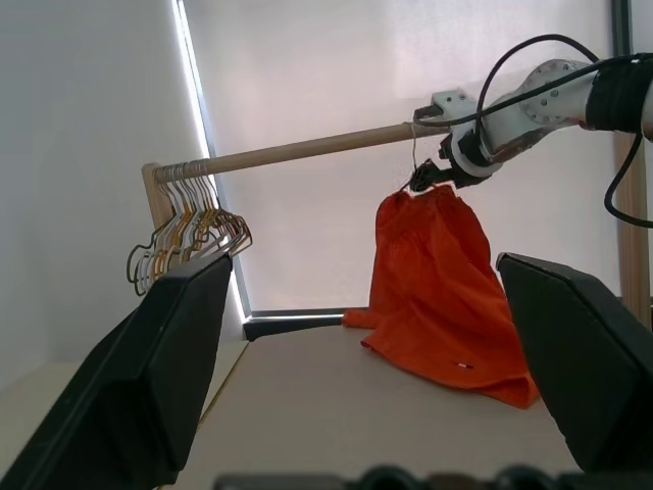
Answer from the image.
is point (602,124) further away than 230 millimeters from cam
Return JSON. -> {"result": true}
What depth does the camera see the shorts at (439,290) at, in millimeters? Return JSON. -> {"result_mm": 542}
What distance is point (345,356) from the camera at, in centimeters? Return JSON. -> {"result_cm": 57.6}
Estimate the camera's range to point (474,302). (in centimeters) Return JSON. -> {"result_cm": 49.4}
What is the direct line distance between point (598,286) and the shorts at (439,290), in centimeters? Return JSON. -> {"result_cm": 48.0}
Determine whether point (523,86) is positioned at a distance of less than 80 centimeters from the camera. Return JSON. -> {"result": true}
